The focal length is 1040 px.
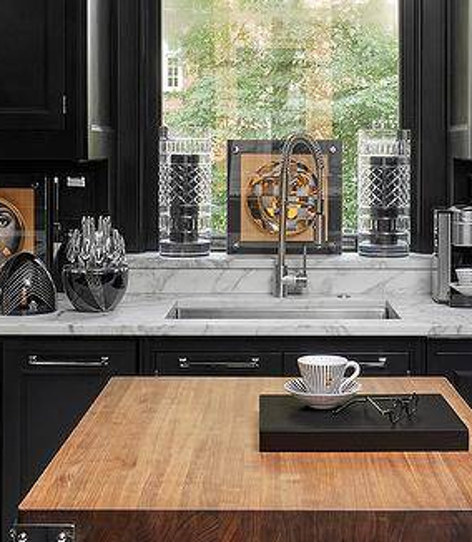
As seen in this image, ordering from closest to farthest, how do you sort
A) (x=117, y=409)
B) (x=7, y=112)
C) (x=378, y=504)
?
(x=378, y=504) → (x=117, y=409) → (x=7, y=112)

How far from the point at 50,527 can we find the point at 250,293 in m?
2.34

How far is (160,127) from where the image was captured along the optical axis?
13.0ft

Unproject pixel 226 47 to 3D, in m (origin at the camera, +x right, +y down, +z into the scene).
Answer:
(-0.04, -0.86, 3.96)

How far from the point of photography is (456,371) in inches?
128

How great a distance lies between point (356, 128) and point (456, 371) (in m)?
1.14

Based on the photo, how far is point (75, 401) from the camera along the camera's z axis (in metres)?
3.27

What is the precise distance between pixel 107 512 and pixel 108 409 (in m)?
0.68

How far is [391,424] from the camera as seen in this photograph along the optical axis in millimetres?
1956

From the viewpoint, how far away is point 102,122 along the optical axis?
3694 millimetres

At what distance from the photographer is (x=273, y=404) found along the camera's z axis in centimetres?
215

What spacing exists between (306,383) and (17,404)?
1436 mm

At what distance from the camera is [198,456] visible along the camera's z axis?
6.18ft

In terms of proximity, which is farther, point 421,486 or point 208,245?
point 208,245

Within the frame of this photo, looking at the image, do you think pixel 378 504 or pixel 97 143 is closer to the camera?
pixel 378 504

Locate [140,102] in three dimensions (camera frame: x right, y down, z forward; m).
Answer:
(-0.36, -0.64, 3.95)

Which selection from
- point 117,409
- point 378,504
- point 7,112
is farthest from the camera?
point 7,112

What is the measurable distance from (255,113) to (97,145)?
26.6 inches

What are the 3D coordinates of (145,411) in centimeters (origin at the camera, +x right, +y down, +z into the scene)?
(-19, 29, 224)

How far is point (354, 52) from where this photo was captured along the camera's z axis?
12.9ft

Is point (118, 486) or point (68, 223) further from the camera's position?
point (68, 223)

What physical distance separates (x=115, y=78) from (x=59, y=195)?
1.60ft

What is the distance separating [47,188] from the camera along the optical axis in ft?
12.6
